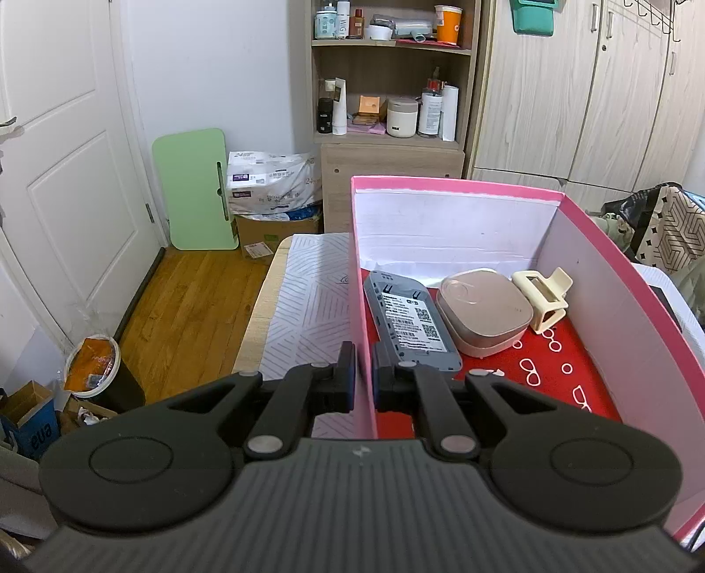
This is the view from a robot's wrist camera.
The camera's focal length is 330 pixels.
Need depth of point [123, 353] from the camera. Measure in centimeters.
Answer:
108.4 cm
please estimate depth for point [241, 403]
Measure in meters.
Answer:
0.075 m
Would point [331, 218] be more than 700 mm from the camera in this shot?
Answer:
yes
